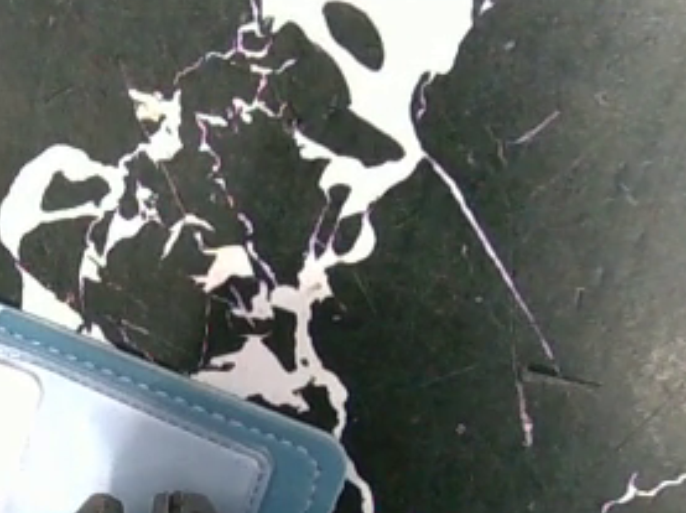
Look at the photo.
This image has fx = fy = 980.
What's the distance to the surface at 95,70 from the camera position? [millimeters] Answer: 135
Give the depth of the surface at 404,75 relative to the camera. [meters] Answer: 0.129
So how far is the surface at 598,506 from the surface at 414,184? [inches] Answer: 2.0
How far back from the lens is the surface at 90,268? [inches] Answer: 5.6
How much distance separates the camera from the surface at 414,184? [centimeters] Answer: 13.2
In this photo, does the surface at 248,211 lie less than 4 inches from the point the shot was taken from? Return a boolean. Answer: False
